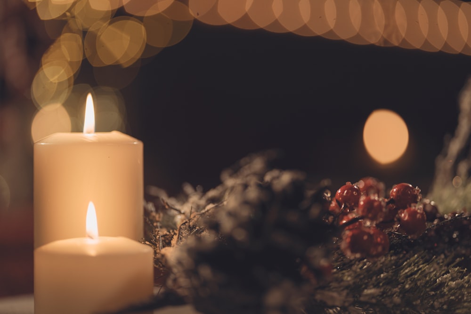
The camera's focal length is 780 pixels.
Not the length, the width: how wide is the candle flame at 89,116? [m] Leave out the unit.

0.006

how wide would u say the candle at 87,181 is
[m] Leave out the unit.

0.083

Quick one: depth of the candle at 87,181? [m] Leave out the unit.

0.471

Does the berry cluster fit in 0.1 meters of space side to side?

yep

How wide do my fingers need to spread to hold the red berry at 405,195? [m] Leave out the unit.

0.018

